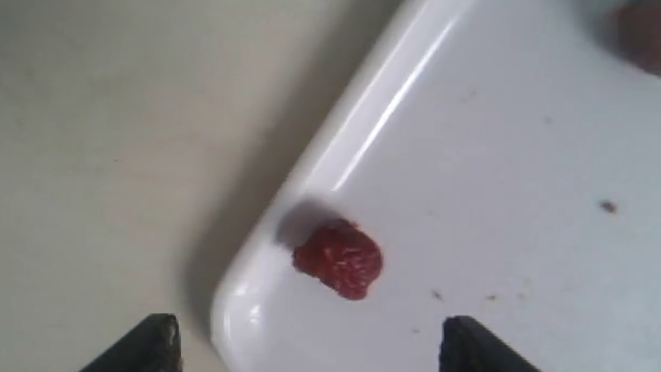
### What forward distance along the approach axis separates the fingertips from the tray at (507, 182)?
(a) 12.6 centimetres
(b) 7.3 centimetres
(b)

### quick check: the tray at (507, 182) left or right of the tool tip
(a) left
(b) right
(b)

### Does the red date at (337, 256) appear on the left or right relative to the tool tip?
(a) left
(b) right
(b)

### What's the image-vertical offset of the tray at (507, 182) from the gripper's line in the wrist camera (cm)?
1.4 centimetres up

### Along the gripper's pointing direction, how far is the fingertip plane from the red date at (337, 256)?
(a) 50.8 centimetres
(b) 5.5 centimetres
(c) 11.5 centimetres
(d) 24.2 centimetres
(b)

